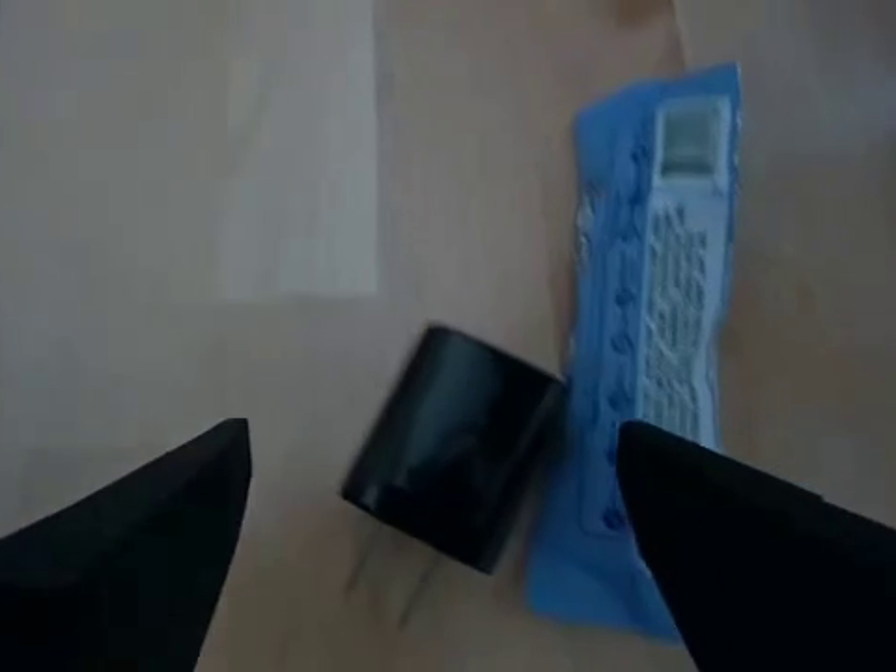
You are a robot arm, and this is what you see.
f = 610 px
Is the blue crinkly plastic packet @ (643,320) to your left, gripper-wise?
No

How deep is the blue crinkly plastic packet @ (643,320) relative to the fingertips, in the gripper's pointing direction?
Approx. 2.5 centimeters.

